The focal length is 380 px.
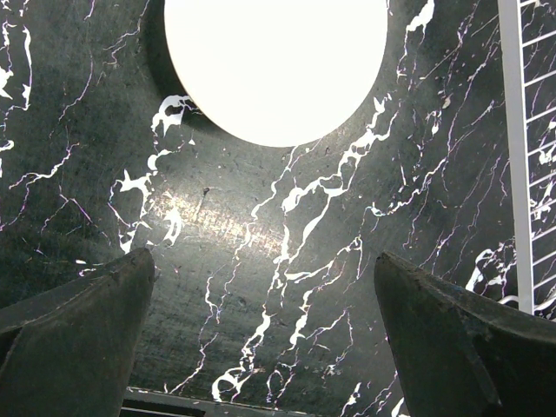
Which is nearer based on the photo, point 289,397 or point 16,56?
point 16,56

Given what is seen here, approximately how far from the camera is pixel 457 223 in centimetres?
34.4

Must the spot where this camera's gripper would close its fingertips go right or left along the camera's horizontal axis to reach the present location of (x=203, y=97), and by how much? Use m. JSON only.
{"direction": "left", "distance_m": 0.031}

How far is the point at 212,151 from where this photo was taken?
25.2 centimetres

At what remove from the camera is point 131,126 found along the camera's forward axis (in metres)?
0.231

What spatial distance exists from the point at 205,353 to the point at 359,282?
14.2 cm

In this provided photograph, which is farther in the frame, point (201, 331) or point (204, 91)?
point (201, 331)

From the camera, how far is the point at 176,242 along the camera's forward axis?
263 mm

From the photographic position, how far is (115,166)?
0.235 meters

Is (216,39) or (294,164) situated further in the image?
(294,164)

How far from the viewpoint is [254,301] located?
299 mm

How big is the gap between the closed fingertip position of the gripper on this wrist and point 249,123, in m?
0.080

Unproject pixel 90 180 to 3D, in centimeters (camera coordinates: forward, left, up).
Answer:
(23.3, 11.8, 1.8)

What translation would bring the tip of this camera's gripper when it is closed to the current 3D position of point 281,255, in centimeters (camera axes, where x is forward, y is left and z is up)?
(14.5, -0.9, -1.8)

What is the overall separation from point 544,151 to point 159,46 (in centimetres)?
34.7

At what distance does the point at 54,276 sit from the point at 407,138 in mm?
275

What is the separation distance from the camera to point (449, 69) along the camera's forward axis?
0.293 m

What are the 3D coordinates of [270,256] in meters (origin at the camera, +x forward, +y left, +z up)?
(0.291, 0.006, -0.037)

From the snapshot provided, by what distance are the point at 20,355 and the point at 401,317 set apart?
0.102 m

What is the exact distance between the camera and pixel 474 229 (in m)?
0.355

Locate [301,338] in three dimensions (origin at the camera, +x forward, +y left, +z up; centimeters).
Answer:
(32.6, -2.1, -11.3)

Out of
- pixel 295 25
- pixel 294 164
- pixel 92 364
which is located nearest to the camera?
pixel 92 364

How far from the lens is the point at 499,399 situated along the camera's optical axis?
7.0 cm

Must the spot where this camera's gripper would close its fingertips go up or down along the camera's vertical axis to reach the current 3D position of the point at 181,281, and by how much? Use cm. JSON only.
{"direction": "down", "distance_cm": 3.5}

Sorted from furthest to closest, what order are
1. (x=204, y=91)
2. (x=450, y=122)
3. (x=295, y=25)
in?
1. (x=450, y=122)
2. (x=295, y=25)
3. (x=204, y=91)

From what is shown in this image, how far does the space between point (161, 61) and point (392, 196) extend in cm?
20.2

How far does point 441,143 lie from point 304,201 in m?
0.127
